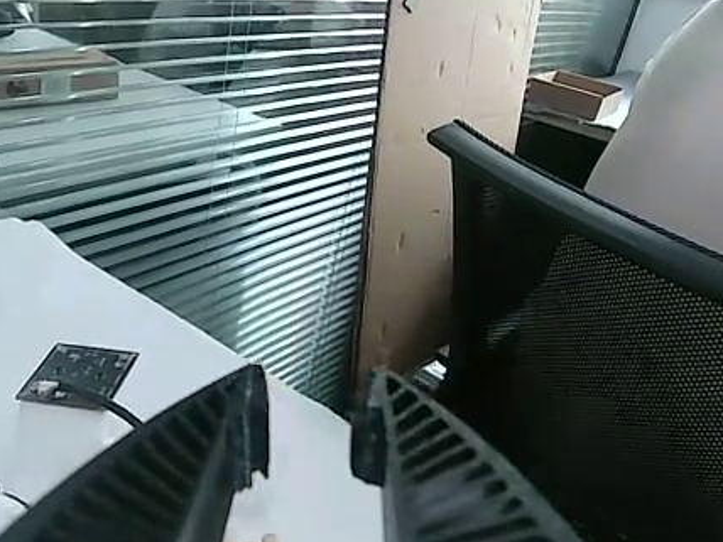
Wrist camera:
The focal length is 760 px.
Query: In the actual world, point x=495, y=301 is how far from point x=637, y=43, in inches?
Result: 55.3 inches.
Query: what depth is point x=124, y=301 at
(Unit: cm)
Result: 61.3 centimeters.
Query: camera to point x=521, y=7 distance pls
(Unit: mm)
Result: 1235 millimeters.
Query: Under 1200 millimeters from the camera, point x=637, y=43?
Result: No.
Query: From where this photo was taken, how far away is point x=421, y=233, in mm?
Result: 1220 millimeters.
